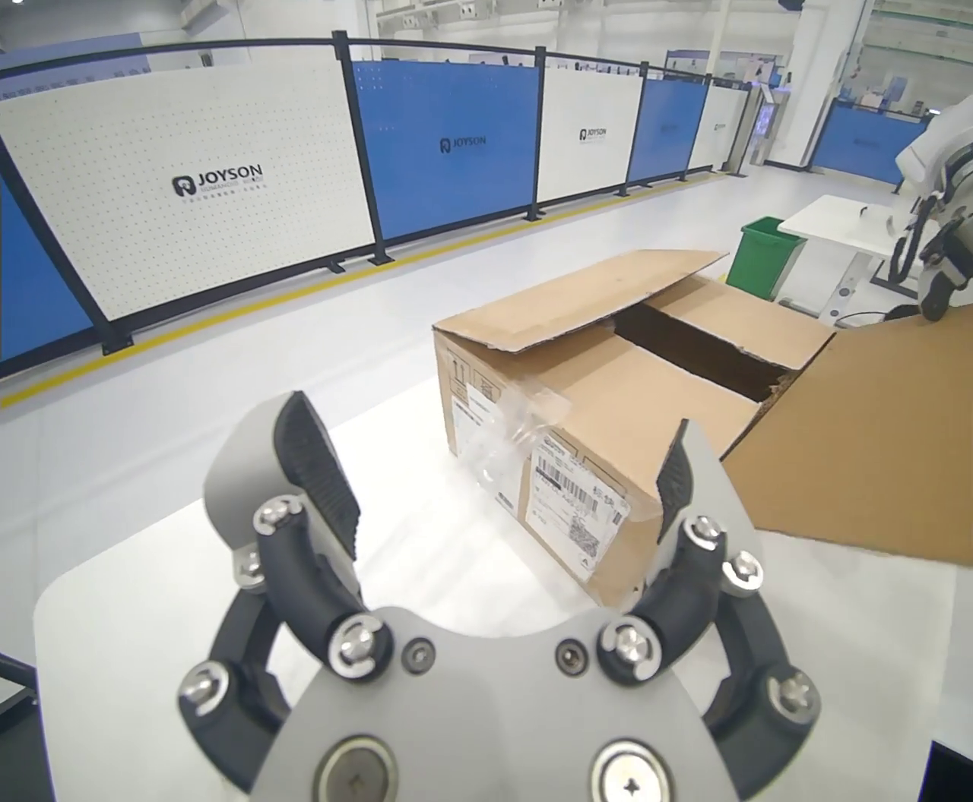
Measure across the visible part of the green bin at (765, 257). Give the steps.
Real span ~ 24.8 cm
Opposite edges: (740, 245), (789, 269)
Apparent span = sqrt((789 - 740)**2 + (269 - 245)**2) = 55 px
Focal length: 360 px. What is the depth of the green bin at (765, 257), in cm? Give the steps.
Depth = focal length * real span / apparent span = 360 * 24.8 / 55 = 162.3 cm
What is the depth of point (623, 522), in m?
0.223
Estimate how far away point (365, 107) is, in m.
1.946
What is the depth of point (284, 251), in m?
2.060
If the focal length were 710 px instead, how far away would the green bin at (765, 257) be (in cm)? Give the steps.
Depth = focal length * real span / apparent span = 710 * 24.8 / 55 = 320.1 cm
